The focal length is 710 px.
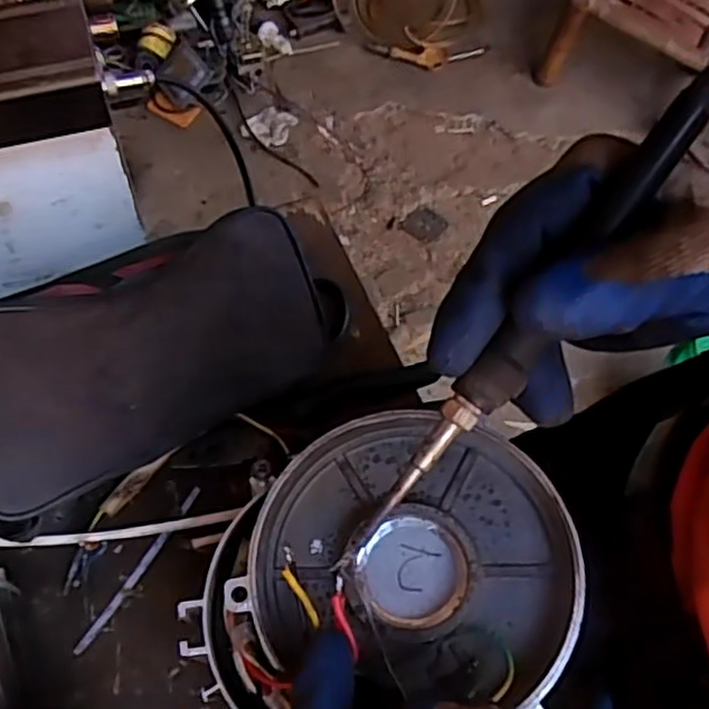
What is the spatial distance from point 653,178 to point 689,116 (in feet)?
0.07

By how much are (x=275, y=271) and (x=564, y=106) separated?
1.44 metres

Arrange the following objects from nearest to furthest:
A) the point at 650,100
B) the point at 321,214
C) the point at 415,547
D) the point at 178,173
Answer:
1. the point at 415,547
2. the point at 321,214
3. the point at 178,173
4. the point at 650,100

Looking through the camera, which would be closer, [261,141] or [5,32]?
[5,32]

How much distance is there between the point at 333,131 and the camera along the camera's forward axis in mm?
1649

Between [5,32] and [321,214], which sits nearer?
[5,32]

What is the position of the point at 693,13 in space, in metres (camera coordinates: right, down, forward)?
(0.696, -0.698, 1.608)

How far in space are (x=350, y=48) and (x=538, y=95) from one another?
45.0 cm

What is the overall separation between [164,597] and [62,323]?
0.18 m

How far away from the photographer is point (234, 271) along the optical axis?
1.430 ft

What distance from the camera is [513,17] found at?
5.952 ft

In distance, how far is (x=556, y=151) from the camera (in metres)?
1.67

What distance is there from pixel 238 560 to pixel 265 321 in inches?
7.37

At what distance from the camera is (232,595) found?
0.29m

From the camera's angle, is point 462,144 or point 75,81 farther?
point 462,144

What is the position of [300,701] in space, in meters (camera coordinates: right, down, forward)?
(-0.018, 0.117, 0.228)

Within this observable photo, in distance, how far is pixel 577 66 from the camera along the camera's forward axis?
1.76 metres

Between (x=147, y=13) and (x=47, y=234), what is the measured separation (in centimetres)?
131.1

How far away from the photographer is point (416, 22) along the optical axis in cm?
179.1

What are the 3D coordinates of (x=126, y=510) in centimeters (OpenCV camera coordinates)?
(-15.1, 10.3, 45.2)

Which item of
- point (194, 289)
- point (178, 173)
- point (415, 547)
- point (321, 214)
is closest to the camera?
point (415, 547)

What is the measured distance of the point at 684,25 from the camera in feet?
5.19

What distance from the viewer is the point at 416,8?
6.015 ft
